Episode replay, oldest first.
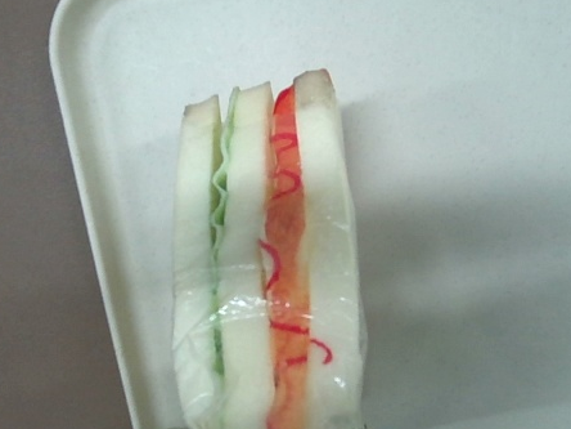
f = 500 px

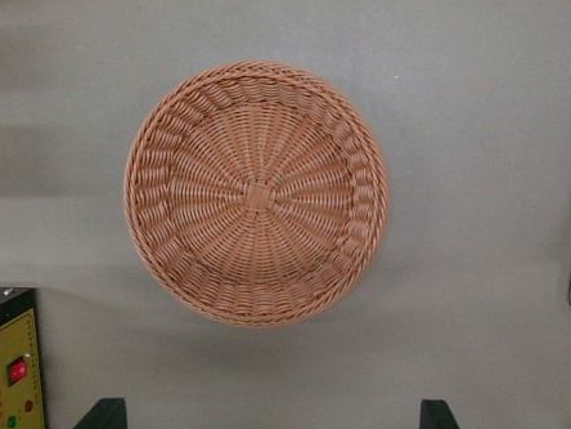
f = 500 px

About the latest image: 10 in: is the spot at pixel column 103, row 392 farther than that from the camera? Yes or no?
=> yes
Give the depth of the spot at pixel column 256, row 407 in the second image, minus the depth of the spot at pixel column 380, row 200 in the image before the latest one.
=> 17.5 in
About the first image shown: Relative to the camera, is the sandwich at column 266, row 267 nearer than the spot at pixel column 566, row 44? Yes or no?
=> yes
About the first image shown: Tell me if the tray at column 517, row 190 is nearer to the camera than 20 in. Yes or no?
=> yes
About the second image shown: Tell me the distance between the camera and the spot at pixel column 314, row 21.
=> 23.0 in
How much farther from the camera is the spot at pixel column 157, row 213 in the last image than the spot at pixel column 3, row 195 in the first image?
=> 15.2 in
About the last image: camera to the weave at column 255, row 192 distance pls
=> 23.7 in
